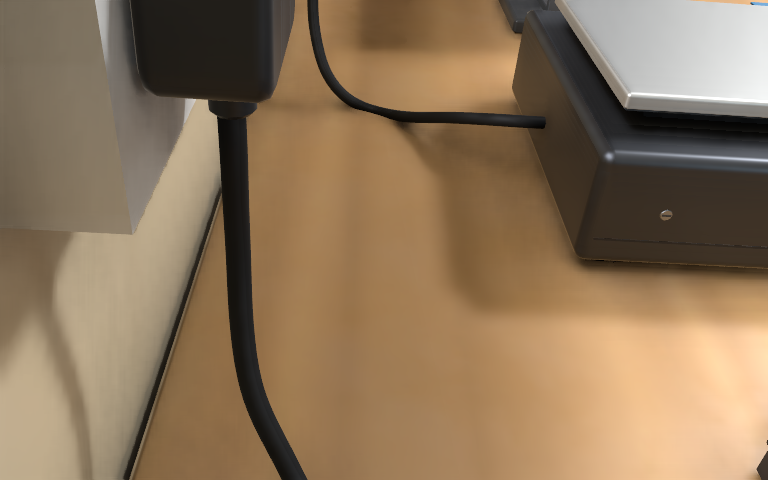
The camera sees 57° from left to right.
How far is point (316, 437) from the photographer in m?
0.217

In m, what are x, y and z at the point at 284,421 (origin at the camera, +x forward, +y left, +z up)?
(0.221, 0.031, -0.056)

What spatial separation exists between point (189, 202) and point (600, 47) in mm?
186

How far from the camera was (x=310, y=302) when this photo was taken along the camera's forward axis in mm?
267

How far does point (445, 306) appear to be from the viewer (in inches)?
10.68

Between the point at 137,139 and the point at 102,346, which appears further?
the point at 102,346

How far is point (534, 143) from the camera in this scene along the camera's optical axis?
0.365 metres

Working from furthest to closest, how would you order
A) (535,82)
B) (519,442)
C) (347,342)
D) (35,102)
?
(535,82) > (347,342) > (519,442) > (35,102)

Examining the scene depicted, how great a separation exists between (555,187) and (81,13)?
0.253 m

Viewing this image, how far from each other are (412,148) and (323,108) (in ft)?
0.207

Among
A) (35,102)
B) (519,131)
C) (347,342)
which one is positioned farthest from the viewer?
(519,131)

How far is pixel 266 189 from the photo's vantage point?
1.078ft

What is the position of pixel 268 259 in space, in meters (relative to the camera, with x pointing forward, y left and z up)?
(0.286, 0.046, -0.008)

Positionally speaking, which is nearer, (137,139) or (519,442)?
(137,139)

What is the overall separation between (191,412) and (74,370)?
62mm

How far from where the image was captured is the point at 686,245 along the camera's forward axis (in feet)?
0.946

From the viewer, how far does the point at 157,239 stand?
23.3 cm

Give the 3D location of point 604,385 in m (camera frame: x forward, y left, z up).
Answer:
(0.244, -0.075, -0.050)

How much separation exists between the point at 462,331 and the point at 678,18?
0.672 feet

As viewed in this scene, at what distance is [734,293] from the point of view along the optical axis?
291mm

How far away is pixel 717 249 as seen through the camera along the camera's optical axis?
0.290 m

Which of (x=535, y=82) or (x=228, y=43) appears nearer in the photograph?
(x=228, y=43)

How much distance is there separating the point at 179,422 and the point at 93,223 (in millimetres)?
113
